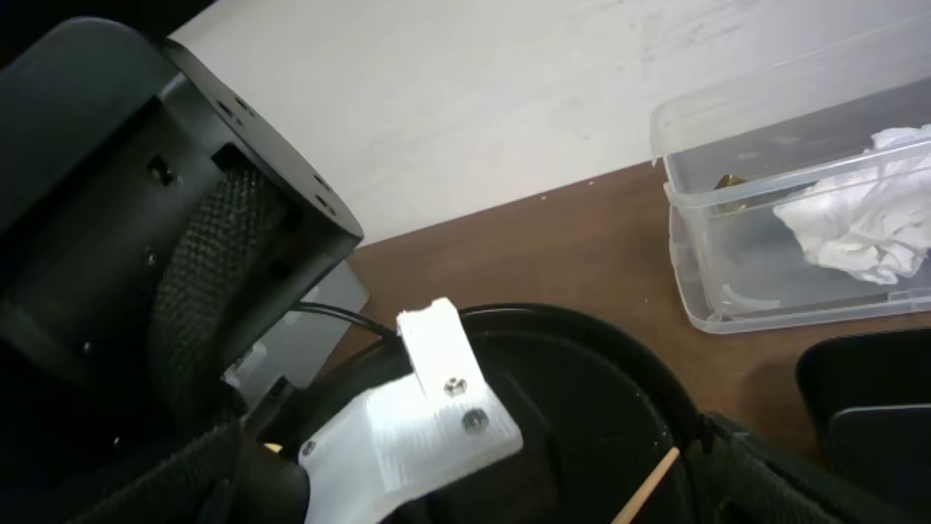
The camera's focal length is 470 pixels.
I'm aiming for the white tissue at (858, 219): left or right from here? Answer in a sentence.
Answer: Measured against the claw, the white tissue at (858, 219) lies right.
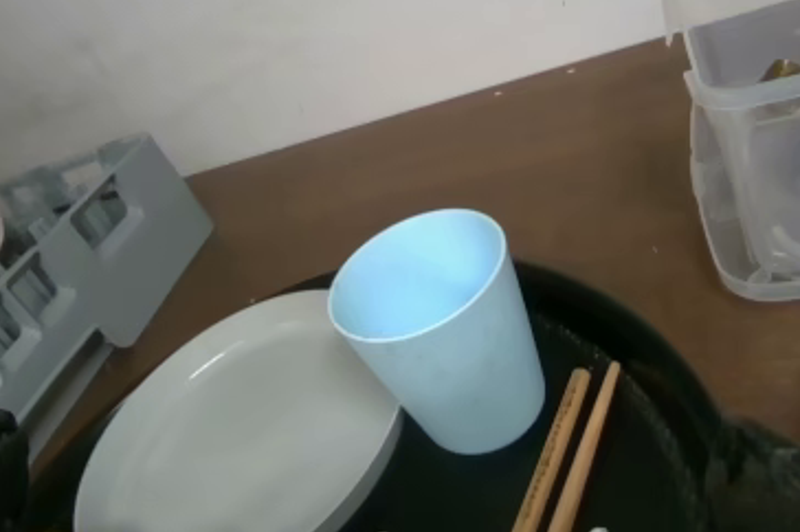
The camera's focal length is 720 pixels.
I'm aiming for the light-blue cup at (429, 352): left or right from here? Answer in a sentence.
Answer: Measured against the claw, the light-blue cup at (429, 352) lies right.
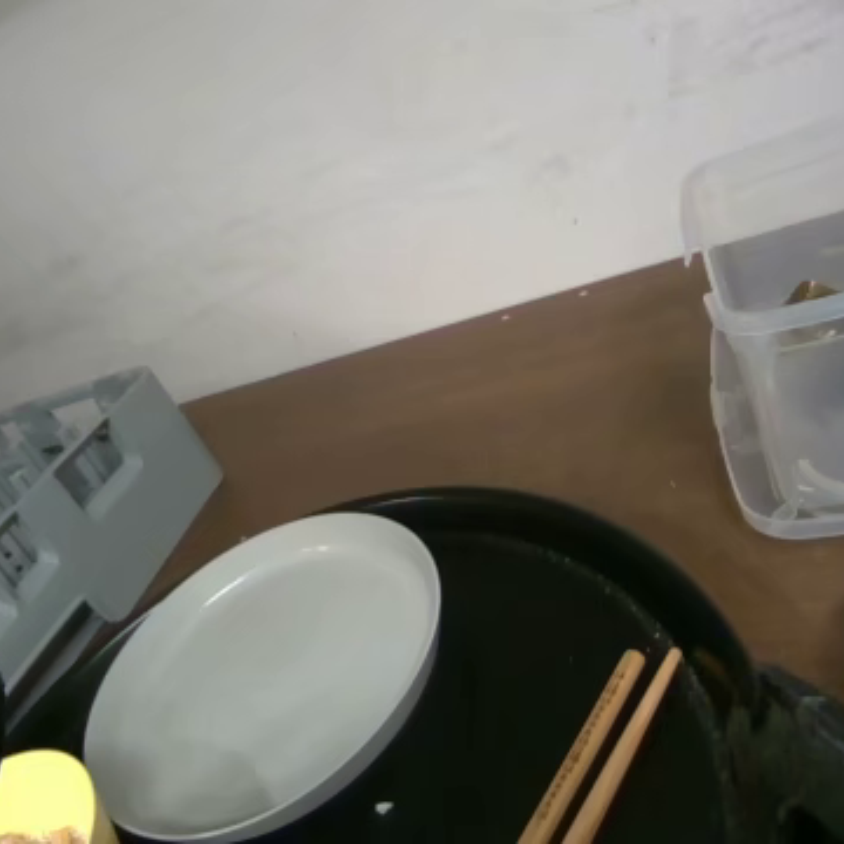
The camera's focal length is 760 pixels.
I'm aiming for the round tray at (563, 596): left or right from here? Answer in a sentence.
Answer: Measured against the claw, the round tray at (563, 596) lies right.
